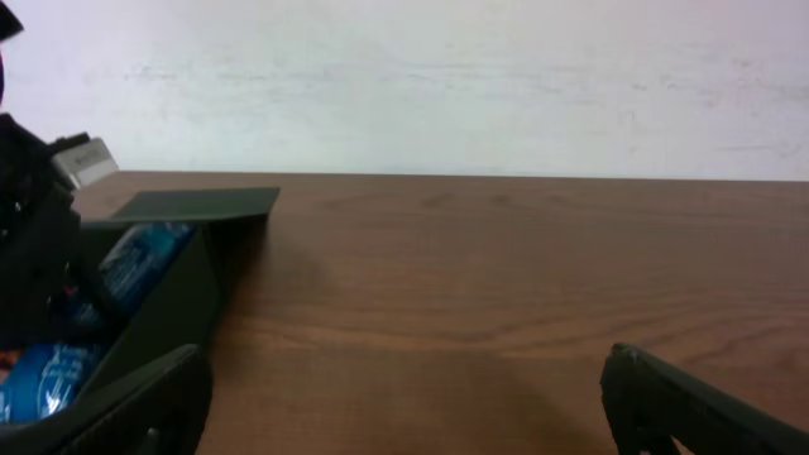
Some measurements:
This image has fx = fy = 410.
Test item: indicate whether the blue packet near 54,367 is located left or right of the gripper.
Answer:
I'm going with left.
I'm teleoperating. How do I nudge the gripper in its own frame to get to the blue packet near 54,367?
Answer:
It's 18.5cm to the left, 8.7cm down and 9.3cm forward in the gripper's frame.
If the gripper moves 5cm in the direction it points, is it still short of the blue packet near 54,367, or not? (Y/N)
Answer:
Y
